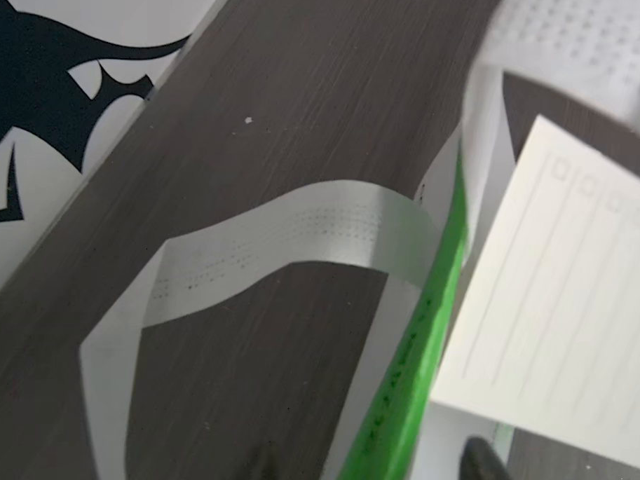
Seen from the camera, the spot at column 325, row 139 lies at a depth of 0.45 metres.
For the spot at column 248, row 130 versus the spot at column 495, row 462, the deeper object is the spot at column 248, row 130.
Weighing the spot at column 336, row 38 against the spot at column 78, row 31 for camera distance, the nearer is the spot at column 78, row 31.
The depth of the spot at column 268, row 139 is 0.46 metres.
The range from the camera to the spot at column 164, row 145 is 0.47 metres.
